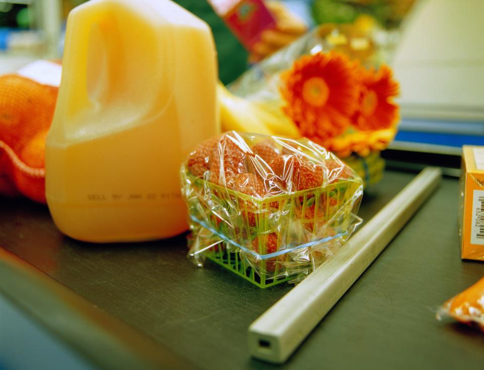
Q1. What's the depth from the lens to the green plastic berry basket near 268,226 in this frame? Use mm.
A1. 509 millimeters

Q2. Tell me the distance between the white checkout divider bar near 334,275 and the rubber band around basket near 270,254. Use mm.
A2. 53 millimeters

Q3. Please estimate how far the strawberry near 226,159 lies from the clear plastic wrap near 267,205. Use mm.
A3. 61 millimeters

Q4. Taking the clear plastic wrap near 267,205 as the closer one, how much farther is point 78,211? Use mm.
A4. 90 millimeters

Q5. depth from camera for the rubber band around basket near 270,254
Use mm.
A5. 515 millimeters

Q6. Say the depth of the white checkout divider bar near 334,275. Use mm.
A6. 501 millimeters

